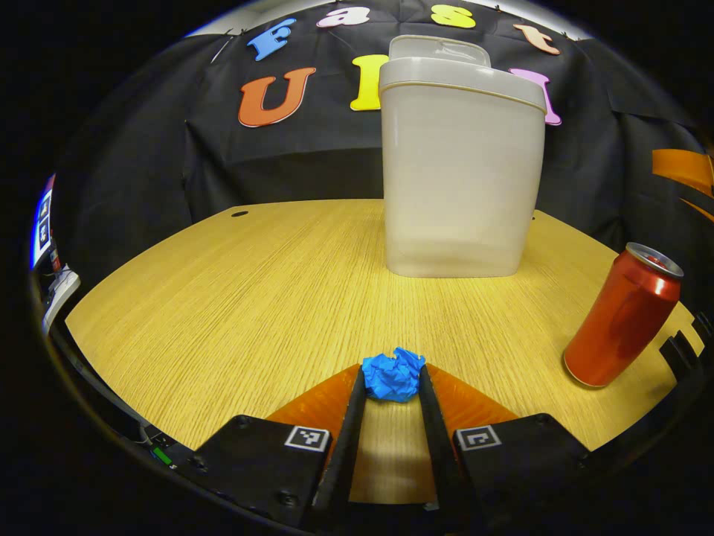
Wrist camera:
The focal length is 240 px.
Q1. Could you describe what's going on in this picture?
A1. A gripper with black and orange fingers is holding a crumpled blue piece of material over a light wood-grain table. A whitish plastic bin stands further back and a red can is on the right. Behind them hangs a black cloth decorated with colourful letters.

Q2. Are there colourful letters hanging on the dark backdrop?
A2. Yes, several brightly coloured letters are fixed to the black cloth.

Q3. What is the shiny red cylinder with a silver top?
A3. A red drink can.

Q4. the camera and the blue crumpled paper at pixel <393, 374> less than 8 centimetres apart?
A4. Nope

